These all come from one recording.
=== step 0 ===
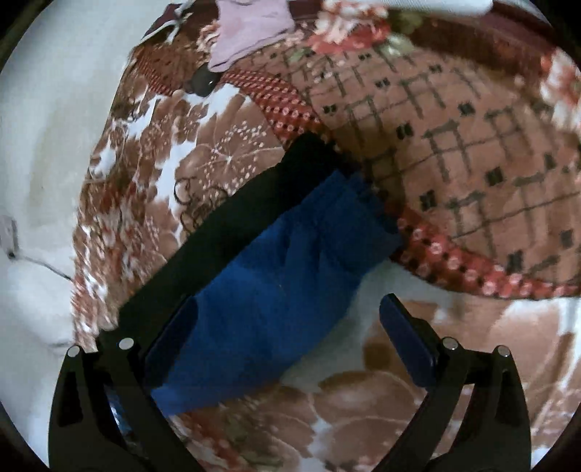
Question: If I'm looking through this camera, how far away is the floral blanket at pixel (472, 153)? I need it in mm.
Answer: I'd estimate 108 millimetres.

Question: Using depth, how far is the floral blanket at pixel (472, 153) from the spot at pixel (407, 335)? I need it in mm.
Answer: Around 129 millimetres, point to point.

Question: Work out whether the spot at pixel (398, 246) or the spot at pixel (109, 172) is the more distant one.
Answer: My answer is the spot at pixel (109, 172).

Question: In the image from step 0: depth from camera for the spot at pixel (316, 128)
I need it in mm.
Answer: Depth: 188 millimetres.

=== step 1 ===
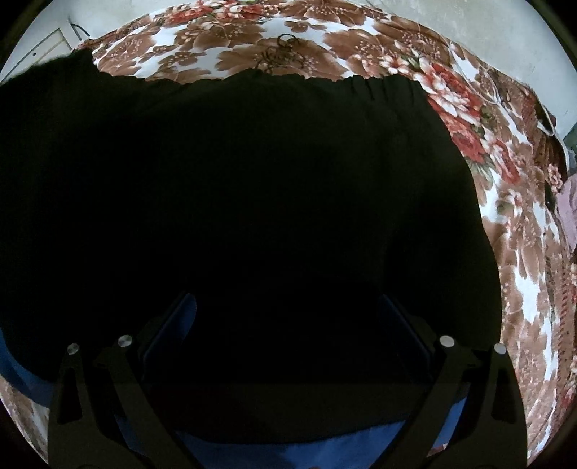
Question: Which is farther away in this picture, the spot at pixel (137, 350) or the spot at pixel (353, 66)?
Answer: The spot at pixel (353, 66) is the farther one.

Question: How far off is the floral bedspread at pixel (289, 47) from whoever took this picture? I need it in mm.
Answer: Depth: 293 millimetres.

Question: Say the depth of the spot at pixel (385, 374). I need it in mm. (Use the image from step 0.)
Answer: Looks like 123 millimetres.

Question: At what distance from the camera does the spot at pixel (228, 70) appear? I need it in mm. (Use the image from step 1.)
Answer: Somewhere near 249 millimetres.

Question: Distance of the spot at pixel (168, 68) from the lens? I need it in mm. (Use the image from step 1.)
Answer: Around 248 millimetres.

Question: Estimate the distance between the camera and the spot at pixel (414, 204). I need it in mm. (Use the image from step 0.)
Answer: The depth is 133 millimetres.

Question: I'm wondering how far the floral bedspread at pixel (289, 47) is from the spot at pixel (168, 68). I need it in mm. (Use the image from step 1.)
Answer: Somewhere around 214 millimetres.

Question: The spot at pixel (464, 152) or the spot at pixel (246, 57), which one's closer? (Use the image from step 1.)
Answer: the spot at pixel (464, 152)

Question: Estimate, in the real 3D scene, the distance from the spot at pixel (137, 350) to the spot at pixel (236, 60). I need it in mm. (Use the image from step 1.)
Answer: It comes to 379 millimetres.

